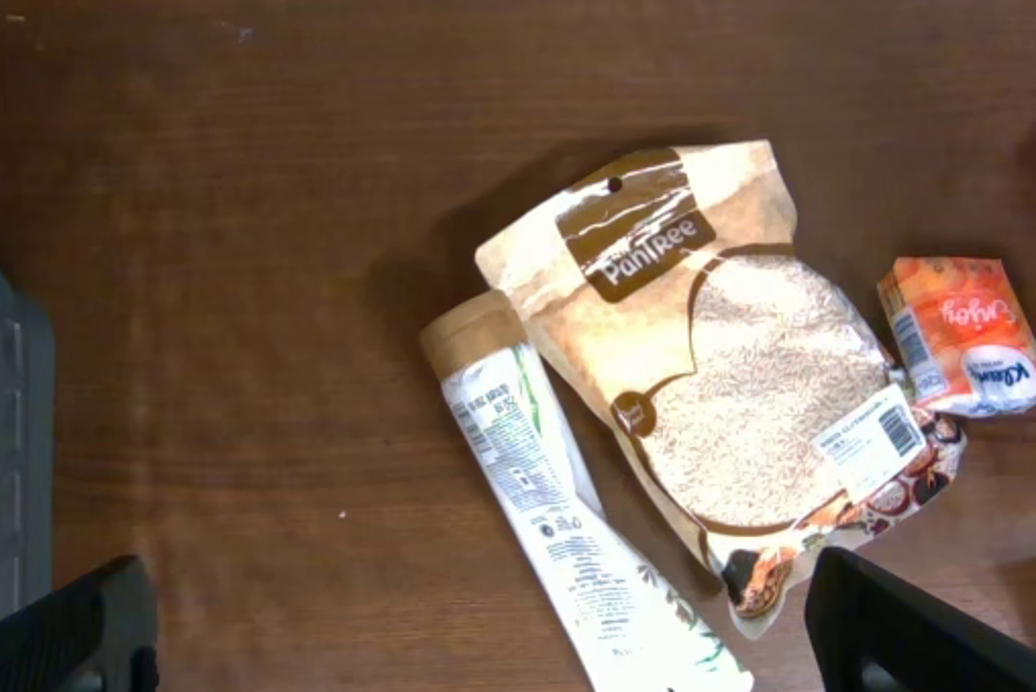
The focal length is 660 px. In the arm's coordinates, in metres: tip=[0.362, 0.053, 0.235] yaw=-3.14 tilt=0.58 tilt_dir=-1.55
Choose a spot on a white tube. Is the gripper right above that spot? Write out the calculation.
White tube: at (661, 668)
Where the gripper would land: (486, 486)
Error right in the image ≈ 0.081 m
Error up in the image ≈ -0.082 m
Image right, in the arm's axes = (cos(yaw), sin(yaw)) = (cos(-3.14), sin(-3.14)) = (-1.000, -0.002)
Image up, in the arm's axes = (-sin(yaw), cos(yaw)) = (0.002, -1.000)
Move = error right × image right + error up × image up = 0.081 × (-1.000, -0.002) + (-0.082) × (0.002, -1.000) = (-0.081, 0.082) m
New position = tip + move = (0.362, 0.053) + (-0.081, 0.082) = (0.281, 0.135) m
Distance to move = √((-0.081)² + 0.082²) = 0.115 m
Lined up (within 0.02 m)? 0.115 ≥ 0.02, so no
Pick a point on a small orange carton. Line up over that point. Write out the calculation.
Small orange carton: at (961, 331)
Where the gripper would land: (486, 486)
Error right in the image ≈ 0.224 m
Error up in the image ≈ 0.074 m
Image right, in the arm's axes = (cos(yaw), sin(yaw)) = (cos(-3.14), sin(-3.14)) = (-1.000, -0.002)
Image up, in the arm's axes = (-sin(yaw), cos(yaw)) = (0.002, -1.000)
Move = error right × image right + error up × image up = 0.224 × (-1.000, -0.002) + 0.074 × (0.002, -1.000) = (-0.224, -0.074) m
New position = tip + move = (0.362, 0.053) + (-0.224, -0.074) = (0.138, -0.021) m
Distance to move = √((-0.224)² + (-0.074)²) = 0.236 m
Lined up to begin with (within 0.02 m)? 0.236 ≥ 0.02, so no
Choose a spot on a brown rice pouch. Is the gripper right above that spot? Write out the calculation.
Brown rice pouch: at (712, 346)
Where the gripper would land: (486, 486)
Error right in the image ≈ 0.111 m
Error up in the image ≈ 0.069 m
Image right, in the arm's axes = (cos(yaw), sin(yaw)) = (cos(-3.14), sin(-3.14)) = (-1.000, -0.002)
Image up, in the arm's axes = (-sin(yaw), cos(yaw)) = (0.002, -1.000)
Move = error right × image right + error up × image up = 0.111 × (-1.000, -0.002) + 0.069 × (0.002, -1.000) = (-0.111, -0.069) m
New position = tip + move = (0.362, 0.053) + (-0.111, -0.069) = (0.251, -0.016) m
Distance to move = √((-0.111)² + (-0.069)²) = 0.131 m
Lined up (within 0.02 m)? 0.131 ≥ 0.02, so no
